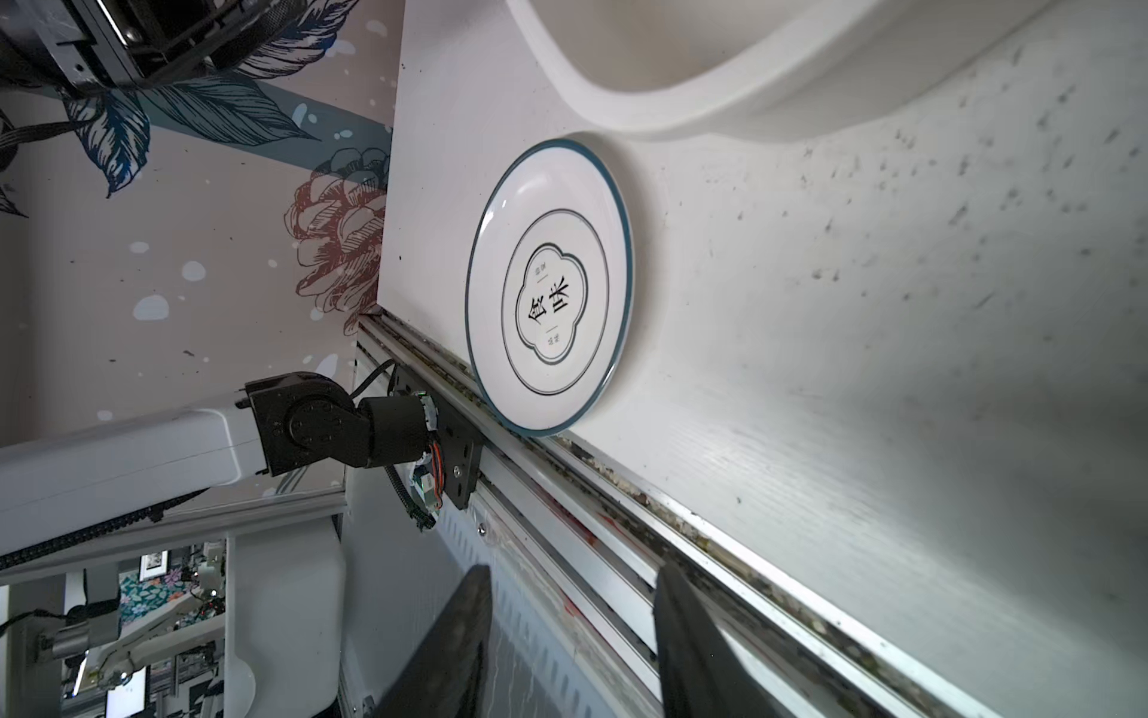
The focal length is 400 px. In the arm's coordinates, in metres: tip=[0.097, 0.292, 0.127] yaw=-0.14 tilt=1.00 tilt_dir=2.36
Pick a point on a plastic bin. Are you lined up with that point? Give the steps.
Plastic bin: at (714, 74)
Where the gripper would land if lowered straight down: (781, 494)
Gap right in the image ≈ 0.028 m (measured in the arm's xy plane; from this camera angle, the point appears left of the landing spot)
Gap up in the image ≈ 0.110 m
Image right, in the arm's axes = (cos(yaw), sin(yaw)) = (cos(-0.14), sin(-0.14)) = (0.990, -0.140)
Image up, in the arm's axes = (-sin(yaw), cos(yaw)) = (0.140, 0.990)
Move = gap right · image right + gap up · image up = 0.028 · (0.990, -0.140) + 0.110 · (0.140, 0.990) = (0.043, 0.105) m
Goal = tip + move = (0.097, 0.292) + (0.043, 0.105) = (0.140, 0.397) m
Distance to move = √(0.043² + 0.105²) = 0.113 m
Lined up (within 0.02 m)? 0.113 ≥ 0.02, so no
